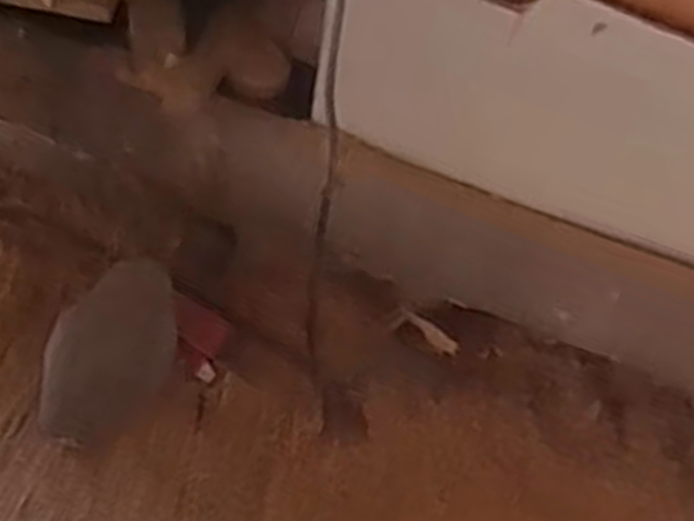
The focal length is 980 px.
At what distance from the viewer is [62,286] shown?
976 millimetres

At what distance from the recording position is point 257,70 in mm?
858

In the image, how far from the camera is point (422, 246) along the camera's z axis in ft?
2.659

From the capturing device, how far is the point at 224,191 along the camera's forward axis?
91.1 cm

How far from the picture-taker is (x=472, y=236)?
2.654 ft

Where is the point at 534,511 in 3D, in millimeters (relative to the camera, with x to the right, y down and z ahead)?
(170, 233, 897)

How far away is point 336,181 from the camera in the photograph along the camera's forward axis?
754 millimetres

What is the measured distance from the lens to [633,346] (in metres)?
0.828

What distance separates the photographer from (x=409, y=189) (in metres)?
0.776

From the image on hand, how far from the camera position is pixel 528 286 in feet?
2.737
